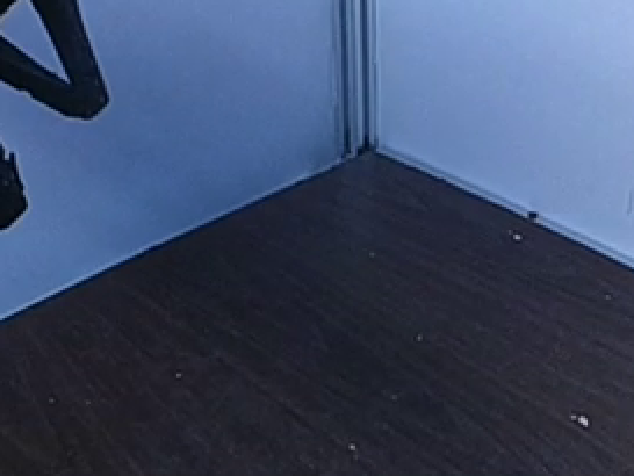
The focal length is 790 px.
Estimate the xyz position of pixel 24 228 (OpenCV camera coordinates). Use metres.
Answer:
(-0.242, -0.011, 0.624)

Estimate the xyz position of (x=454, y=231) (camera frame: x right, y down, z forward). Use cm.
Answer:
(11.4, -0.6, 64.9)

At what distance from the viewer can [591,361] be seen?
0.501 metres

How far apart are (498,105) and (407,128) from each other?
0.124 m

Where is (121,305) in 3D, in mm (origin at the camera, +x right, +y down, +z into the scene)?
(-146, 49, 579)

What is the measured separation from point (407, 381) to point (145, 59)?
350mm

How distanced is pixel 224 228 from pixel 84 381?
208 millimetres

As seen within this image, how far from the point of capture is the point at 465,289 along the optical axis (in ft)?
1.898

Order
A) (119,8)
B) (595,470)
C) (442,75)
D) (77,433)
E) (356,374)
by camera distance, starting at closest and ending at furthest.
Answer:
(595,470) < (77,433) < (356,374) < (119,8) < (442,75)

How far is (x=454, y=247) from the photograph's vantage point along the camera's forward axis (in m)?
0.627

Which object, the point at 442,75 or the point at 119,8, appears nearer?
the point at 119,8

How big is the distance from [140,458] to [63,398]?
82 millimetres

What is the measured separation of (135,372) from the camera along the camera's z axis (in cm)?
51.0

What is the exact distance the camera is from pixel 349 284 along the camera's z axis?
23.18 inches

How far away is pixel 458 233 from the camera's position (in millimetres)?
645

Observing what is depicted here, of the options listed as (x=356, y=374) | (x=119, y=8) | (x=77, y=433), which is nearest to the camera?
(x=77, y=433)

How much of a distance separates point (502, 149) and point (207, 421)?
1.250 ft

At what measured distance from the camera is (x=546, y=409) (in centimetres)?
46.4

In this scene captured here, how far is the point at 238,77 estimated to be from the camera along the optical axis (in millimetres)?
712

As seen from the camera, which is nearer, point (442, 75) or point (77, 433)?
point (77, 433)

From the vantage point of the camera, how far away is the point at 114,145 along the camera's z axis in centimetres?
65.4

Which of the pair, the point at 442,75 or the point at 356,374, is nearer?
the point at 356,374

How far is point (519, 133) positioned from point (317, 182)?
0.625 ft
